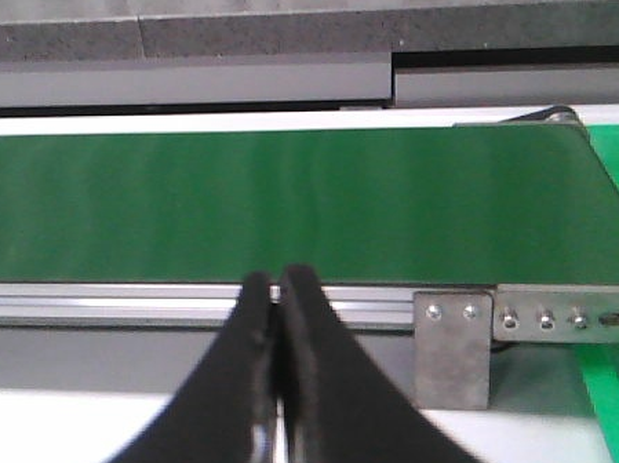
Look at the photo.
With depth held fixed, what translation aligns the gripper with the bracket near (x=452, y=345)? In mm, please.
Right: 77 millimeters and down: 126 millimeters.

